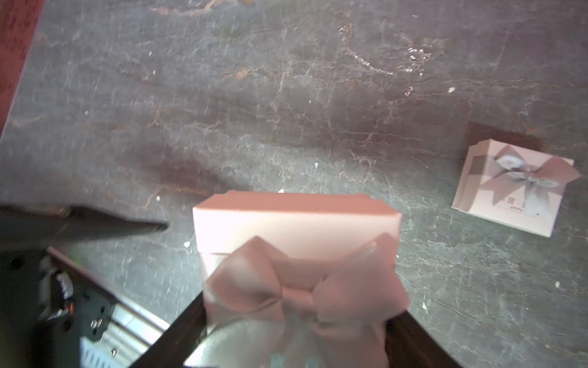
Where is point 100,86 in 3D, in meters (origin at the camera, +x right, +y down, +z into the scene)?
(-0.310, -0.142, 0.336)

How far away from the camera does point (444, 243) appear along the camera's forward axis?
0.815 feet

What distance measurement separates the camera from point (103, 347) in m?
0.316

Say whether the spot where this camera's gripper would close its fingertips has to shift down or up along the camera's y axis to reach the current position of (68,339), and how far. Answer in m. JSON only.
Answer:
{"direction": "down", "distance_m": 0.049}

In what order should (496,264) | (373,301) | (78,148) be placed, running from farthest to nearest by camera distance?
(78,148) → (496,264) → (373,301)

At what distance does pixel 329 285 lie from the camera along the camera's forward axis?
0.068 metres

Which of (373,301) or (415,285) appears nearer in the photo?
(373,301)

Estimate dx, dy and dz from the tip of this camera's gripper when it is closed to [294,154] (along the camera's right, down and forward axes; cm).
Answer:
(0.5, -8.3, 18.6)

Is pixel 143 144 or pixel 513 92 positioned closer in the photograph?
pixel 513 92

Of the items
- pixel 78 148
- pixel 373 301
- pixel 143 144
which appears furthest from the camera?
pixel 78 148

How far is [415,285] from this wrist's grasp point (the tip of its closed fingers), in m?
0.230

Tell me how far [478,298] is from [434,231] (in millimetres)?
85

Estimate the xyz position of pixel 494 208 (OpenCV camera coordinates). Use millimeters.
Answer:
(208, 27, 209)

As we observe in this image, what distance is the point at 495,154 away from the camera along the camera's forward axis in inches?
8.25

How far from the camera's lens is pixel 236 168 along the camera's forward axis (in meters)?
0.294

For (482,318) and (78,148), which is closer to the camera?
(482,318)

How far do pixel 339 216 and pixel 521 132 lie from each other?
1.008 feet

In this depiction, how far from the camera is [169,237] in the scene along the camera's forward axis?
0.310m

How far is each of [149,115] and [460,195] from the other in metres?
0.437

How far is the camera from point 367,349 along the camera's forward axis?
0.070 metres

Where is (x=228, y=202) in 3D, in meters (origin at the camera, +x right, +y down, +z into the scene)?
(-0.025, 0.008, 0.082)

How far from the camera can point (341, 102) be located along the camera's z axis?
0.272 m

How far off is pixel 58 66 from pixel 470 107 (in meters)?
0.629

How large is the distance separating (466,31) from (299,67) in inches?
8.02

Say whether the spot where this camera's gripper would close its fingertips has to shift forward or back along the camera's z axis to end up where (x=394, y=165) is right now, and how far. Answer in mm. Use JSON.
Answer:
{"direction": "forward", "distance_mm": 164}

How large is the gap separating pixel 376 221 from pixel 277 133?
9.13 inches

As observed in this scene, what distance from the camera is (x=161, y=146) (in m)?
0.315
